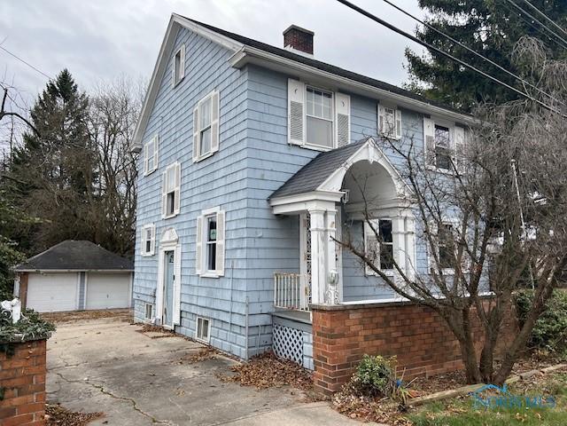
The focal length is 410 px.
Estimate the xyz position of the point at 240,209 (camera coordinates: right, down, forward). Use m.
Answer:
(-0.90, -0.08, 8.54)

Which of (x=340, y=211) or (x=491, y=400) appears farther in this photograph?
(x=340, y=211)

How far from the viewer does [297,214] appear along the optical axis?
870 cm

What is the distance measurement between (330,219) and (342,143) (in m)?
3.07

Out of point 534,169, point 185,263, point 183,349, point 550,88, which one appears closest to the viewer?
point 534,169

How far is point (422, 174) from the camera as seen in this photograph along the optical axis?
20.8 feet

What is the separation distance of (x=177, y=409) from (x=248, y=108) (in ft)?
18.9

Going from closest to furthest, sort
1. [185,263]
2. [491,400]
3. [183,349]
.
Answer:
[491,400], [183,349], [185,263]

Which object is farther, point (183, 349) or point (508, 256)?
point (183, 349)

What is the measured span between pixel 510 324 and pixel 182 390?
6.32 m

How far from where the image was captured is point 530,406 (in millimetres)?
4805

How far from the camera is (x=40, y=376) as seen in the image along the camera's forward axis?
395 cm

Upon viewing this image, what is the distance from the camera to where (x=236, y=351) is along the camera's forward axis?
834 cm

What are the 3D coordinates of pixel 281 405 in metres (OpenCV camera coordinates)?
(-0.03, 2.57, 5.49)

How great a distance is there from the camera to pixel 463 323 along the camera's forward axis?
5.89 meters

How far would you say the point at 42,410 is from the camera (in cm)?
394

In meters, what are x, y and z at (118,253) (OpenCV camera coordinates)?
(-10.12, 2.47, 25.06)

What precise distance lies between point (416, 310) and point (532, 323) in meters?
1.61

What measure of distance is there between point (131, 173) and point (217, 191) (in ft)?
60.0

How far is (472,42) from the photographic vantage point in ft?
56.7

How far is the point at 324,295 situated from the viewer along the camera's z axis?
721 centimetres

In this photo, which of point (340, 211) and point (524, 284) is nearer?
point (524, 284)

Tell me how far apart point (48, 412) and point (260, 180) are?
5.26 m
